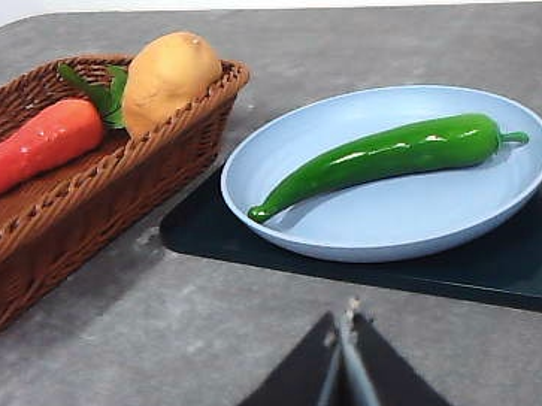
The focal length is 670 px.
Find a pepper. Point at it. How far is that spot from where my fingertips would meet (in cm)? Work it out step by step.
Where the fingertips would meet: pixel (347, 362), depth ≈ 12.3 cm
Pepper: pixel (382, 157), depth ≈ 40.7 cm
Ahead = object depth - fingertip depth = 40.7 - 12.3 = 28.4 cm
Right of the fingertips ≈ 2.4 cm
Down from the fingertips ≈ -5.6 cm
Distance = √(ahead² + right² + down²) = √(28.4² + 2.4² + (-5.6)²) = 29.0 cm
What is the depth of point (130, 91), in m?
0.449
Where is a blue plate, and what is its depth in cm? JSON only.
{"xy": [302, 220], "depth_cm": 39.5}
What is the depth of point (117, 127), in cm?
50.7
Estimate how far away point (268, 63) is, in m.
0.661
